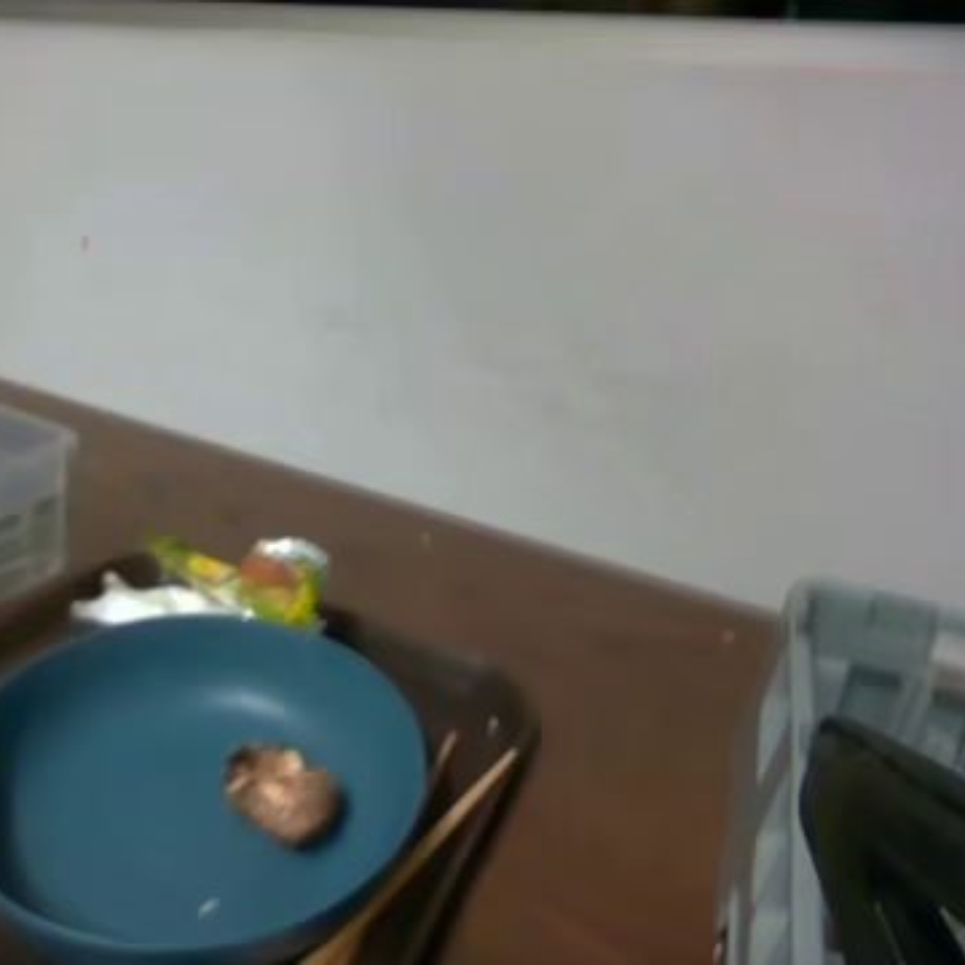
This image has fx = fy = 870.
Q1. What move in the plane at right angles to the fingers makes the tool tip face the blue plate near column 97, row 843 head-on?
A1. 11.6 cm to the left, 23.0 cm down

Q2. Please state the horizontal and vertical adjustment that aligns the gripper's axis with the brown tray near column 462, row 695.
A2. 5.6 cm to the right, 25.0 cm down

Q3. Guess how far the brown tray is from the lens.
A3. around 50.1 cm

